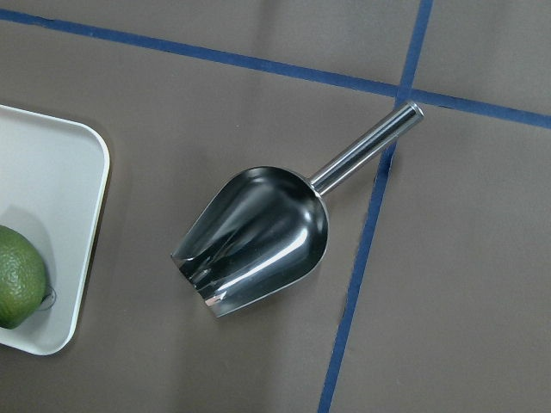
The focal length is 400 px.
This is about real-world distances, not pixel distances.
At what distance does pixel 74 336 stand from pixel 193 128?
0.232 m

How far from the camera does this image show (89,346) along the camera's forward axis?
1.259 ft

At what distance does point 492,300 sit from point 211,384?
0.260 metres

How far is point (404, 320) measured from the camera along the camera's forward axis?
34.6 centimetres

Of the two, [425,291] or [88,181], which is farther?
[88,181]

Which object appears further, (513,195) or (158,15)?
(158,15)

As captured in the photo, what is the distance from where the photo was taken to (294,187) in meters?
0.311

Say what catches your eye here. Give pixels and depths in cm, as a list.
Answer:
- metal scoop (259, 241): 32.8 cm

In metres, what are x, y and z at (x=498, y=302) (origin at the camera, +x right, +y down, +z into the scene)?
(0.187, 0.082, 0.335)

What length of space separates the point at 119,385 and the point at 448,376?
0.996ft

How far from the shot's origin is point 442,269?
34.0 cm

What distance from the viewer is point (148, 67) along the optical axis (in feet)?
1.198

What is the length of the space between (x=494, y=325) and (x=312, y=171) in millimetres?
203

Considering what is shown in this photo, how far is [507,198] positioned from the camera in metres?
0.331

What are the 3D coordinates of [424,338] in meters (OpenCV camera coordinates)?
(0.128, 0.115, 0.344)

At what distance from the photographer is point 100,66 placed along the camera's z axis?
371mm

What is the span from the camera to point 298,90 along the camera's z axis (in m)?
0.349
